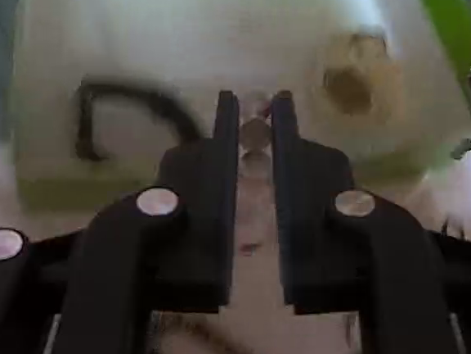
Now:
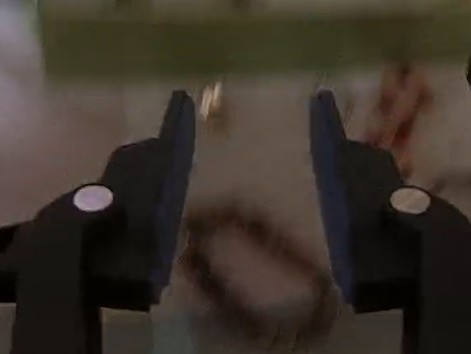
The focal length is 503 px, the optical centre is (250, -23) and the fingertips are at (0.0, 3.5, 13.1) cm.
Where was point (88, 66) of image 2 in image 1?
[57, 206]
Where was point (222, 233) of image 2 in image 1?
[172, 333]
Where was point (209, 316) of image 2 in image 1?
out of view
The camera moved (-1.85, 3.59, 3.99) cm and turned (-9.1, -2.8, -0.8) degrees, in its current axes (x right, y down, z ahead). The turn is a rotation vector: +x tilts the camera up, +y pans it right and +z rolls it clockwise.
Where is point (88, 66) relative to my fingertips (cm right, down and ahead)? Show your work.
Same point in image 1: (57, 206)
Lens distortion: too large to triangulate
Estimated depth ≈ 17.9 cm
Right of the camera ≈ -6.1 cm
Down from the camera ≈ 3.3 cm
From the fingertips = (right, down, depth) - fingertips = (-6.1, 3.3, 17.9) - (0.0, 3.5, 13.1) = (-6.1, -0.2, 4.8) cm
Would closing now pinch that exact spot? no
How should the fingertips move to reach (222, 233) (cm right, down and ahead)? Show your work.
Same point in image 1: (172, 333)
Lens distortion: too large to triangulate
Estimated depth ≈ 18.3 cm
Right of the camera ≈ -1.1 cm
Down from the camera ≈ 10.3 cm
From the fingertips = (right, down, depth) - fingertips = (-1.1, 10.3, 18.3) - (0.0, 3.5, 13.1) = (-1.1, 6.8, 5.2) cm
Would closing now pinch that exact spot? no
